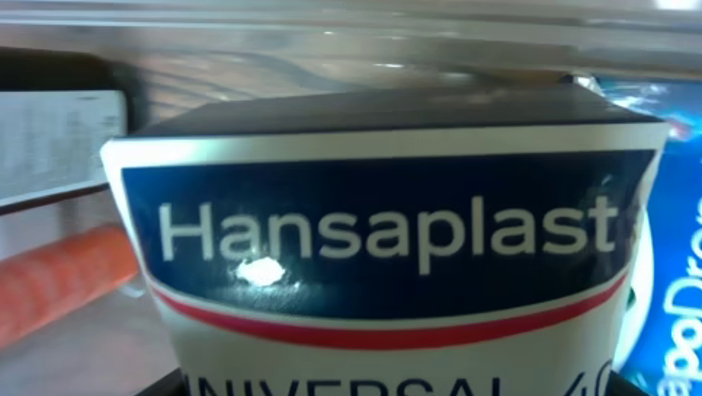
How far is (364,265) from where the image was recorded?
2.45 inches

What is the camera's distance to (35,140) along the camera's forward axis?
0.171 meters

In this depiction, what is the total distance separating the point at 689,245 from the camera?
0.390 ft

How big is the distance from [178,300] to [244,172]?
0.86 inches

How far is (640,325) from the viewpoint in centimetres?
12.7

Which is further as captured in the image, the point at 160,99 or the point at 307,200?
the point at 160,99

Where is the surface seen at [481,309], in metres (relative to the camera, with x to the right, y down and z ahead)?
(0.018, 0.015, 0.062)

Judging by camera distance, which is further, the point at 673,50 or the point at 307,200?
the point at 673,50

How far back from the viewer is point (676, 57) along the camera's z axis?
0.462ft

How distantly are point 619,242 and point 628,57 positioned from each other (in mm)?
114

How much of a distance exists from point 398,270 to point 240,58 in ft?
0.497

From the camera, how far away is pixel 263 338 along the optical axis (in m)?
0.067

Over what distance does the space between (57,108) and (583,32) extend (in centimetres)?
18.4

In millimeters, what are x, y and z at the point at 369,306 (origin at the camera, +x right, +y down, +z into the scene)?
(3, 15, 64)

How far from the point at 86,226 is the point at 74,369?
0.084m

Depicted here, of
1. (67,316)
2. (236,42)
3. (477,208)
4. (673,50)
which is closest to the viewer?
(477,208)

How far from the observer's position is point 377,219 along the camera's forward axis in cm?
6.0

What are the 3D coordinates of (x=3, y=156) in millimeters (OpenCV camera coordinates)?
(-113, -13, 163)

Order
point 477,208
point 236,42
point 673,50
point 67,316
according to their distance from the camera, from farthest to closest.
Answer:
1. point 67,316
2. point 236,42
3. point 673,50
4. point 477,208

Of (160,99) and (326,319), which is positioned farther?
(160,99)

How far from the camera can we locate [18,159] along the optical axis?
167mm

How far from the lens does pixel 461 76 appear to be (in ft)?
0.537

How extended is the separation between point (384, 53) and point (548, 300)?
12.9 centimetres
